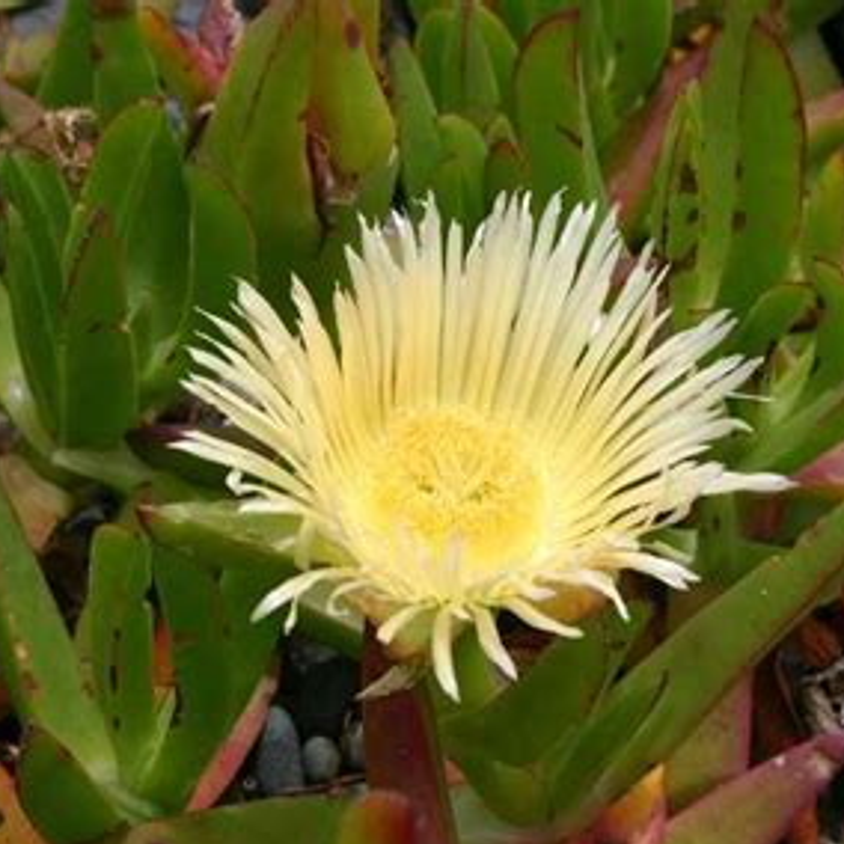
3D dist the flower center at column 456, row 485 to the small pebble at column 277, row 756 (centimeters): 8
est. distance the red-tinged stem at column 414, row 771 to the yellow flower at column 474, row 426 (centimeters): 6
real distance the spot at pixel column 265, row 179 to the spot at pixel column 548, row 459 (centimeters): 7
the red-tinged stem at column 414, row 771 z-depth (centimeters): 49
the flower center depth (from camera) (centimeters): 52
